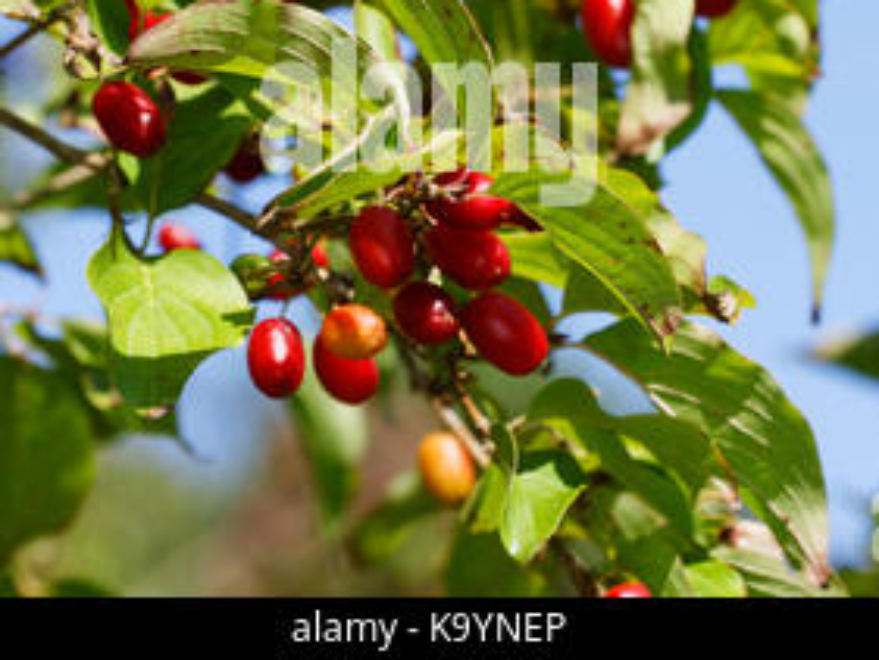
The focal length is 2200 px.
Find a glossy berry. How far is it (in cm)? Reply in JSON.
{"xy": [505, 333], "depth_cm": 40.0}
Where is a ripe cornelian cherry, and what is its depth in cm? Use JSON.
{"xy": [470, 201], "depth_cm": 38.8}
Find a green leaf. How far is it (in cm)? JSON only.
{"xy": [736, 430], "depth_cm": 41.7}
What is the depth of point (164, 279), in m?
0.40
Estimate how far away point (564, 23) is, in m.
0.52
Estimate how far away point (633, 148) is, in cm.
46.5
